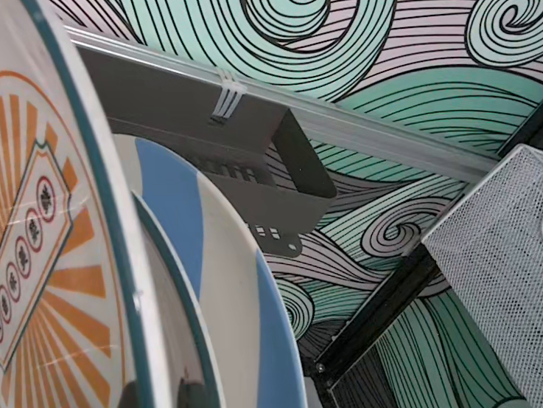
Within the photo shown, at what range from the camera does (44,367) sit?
14.7cm

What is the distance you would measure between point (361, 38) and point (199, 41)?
6.27 inches

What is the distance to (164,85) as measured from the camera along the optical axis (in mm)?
412

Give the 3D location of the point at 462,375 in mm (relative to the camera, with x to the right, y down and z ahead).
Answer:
(220, 189, 712)

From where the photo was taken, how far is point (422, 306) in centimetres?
76.3

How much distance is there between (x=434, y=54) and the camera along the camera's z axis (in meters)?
0.536

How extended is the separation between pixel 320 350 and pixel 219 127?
50.8 centimetres

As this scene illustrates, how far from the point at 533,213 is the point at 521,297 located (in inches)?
3.03

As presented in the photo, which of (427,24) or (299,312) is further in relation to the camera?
(299,312)

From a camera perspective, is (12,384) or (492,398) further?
(492,398)

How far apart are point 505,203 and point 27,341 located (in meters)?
0.527

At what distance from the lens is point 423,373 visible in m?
0.753

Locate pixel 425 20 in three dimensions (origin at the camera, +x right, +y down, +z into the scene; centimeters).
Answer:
(14.3, -16.8, 50.4)

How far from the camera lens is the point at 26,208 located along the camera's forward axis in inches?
5.64

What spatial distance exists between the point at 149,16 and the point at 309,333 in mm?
557

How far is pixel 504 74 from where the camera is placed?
1.923ft

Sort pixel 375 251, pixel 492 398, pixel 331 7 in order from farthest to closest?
pixel 375 251, pixel 492 398, pixel 331 7

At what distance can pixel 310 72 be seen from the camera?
0.500m

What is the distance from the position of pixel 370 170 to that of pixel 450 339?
24.2 cm

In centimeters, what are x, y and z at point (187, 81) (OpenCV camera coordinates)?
(-7.2, -9.9, 41.7)

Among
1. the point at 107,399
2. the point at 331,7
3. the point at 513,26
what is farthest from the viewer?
the point at 513,26

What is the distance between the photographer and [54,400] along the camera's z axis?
5.74 inches
